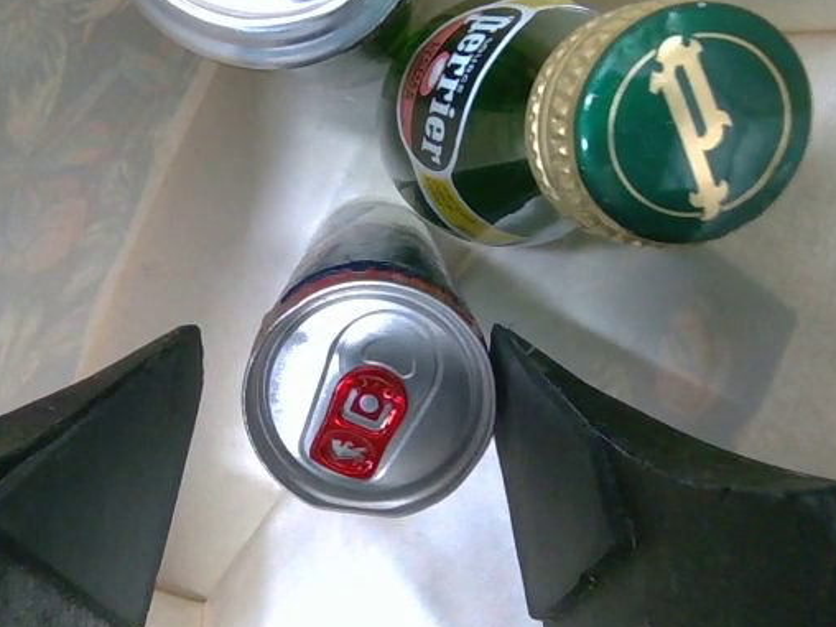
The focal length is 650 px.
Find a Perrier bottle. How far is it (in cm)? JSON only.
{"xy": [642, 122], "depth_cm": 6.6}
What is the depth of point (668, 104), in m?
0.066
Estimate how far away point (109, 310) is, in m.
0.261
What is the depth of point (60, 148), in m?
0.174
